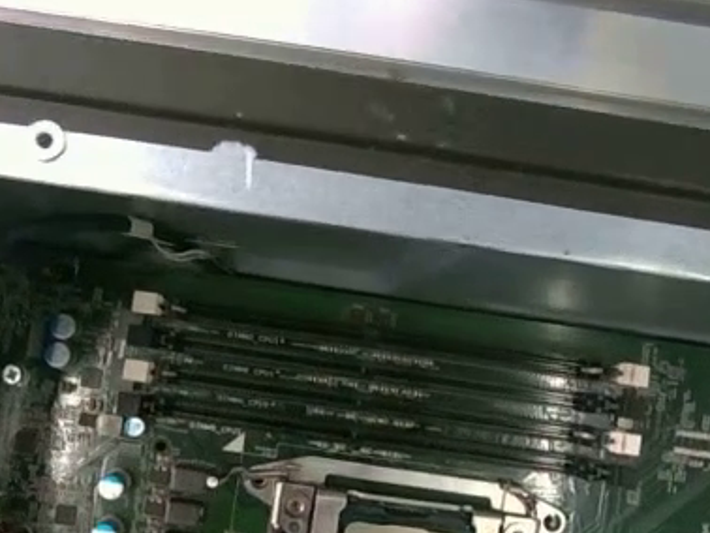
Prompt: I want to know how far the point at [476, 201] is from the camera. Report lengths in inches. Answer in JSON.
Response: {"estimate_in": 3.7}

Prompt: The point at [192, 102] vs the point at [299, 246]: is the first one nearer the camera? Answer in JSON.
Response: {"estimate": true}

Prompt: Between the point at [299, 246] and the point at [355, 492], what's the distance? Report lengths in inches. Answer in JSON.
Response: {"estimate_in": 3.2}

Prompt: distance the point at [447, 222] and the point at [192, 102]
Report lengths in inches. Answer in JSON.
Response: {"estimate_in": 1.3}

Prompt: Identify whichever of the point at [132, 254] and the point at [447, 222] lies farther from the camera. Answer in JSON.
Response: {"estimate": "point at [132, 254]"}

